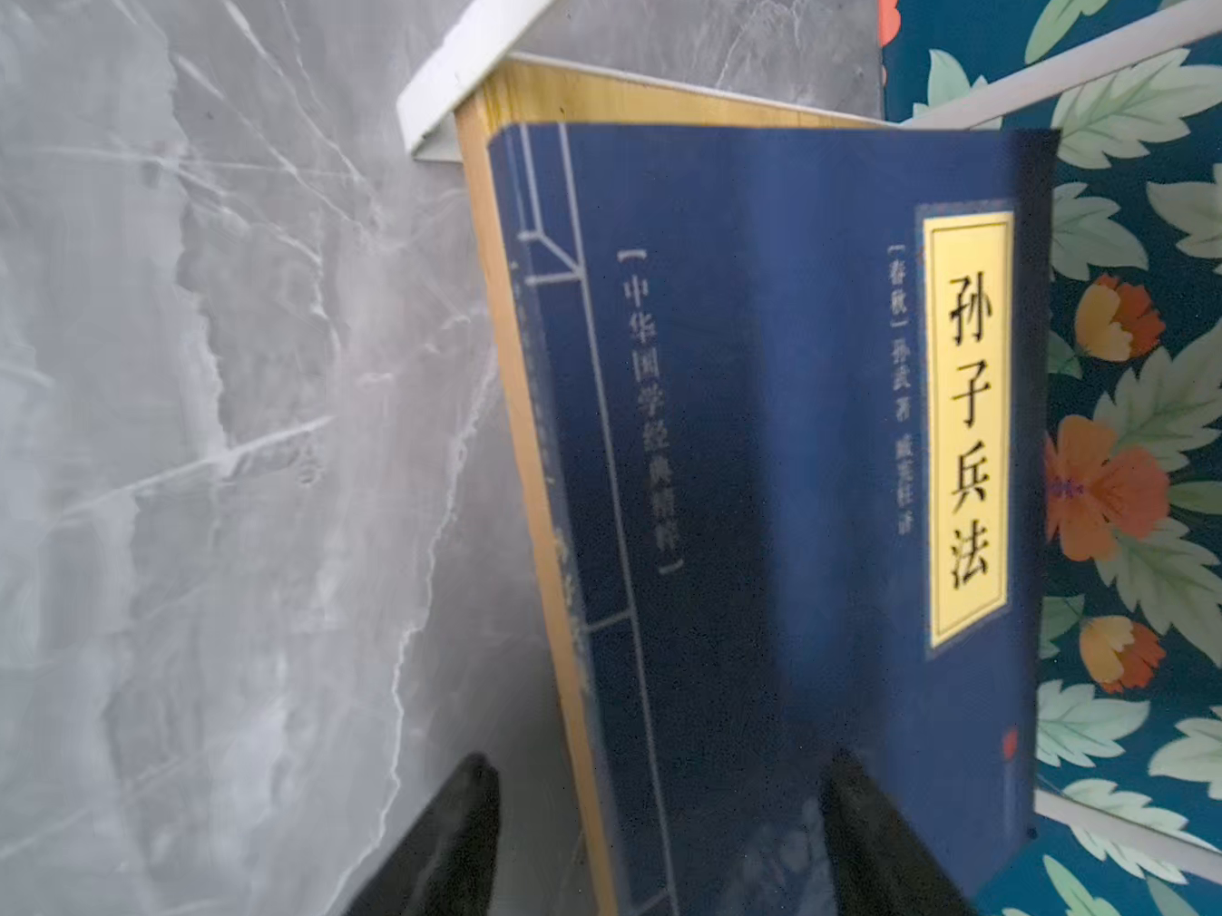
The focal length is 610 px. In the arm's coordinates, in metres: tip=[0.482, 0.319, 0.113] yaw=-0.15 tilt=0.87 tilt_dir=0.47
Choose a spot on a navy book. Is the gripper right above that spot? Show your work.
Navy book: at (762, 473)
Where the gripper would land: (400, 637)
Offset right in the image ≈ 0.028 m
Offset up in the image ≈ 0.044 m
Image right, in the arm's axes = (cos(yaw), sin(yaw)) = (cos(-0.15), sin(-0.15)) = (0.989, -0.149)
Image up, in the arm's axes = (-sin(yaw), cos(yaw)) = (0.149, 0.989)
Move = offset right * image right + offset up * image up = 0.028 * (0.989, -0.149) + 0.044 * (0.149, 0.989) = (0.034, 0.039) m
Target = tip + move = (0.482, 0.319) + (0.034, 0.039) = (0.516, 0.358) m
Length of the move = sqrt(0.034^2 + 0.039^2) = 0.052 m
Lined up (within 0.02 m)? 0.052 >= 0.02, so no
